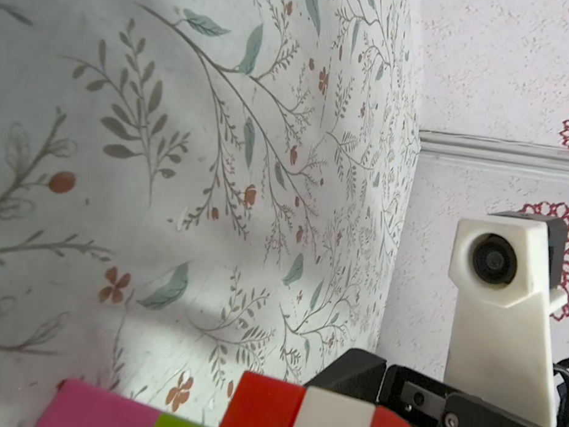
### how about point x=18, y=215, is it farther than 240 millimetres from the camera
No

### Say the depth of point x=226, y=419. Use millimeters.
104 millimetres

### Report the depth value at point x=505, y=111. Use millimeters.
662 millimetres

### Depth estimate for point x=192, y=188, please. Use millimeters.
178 millimetres

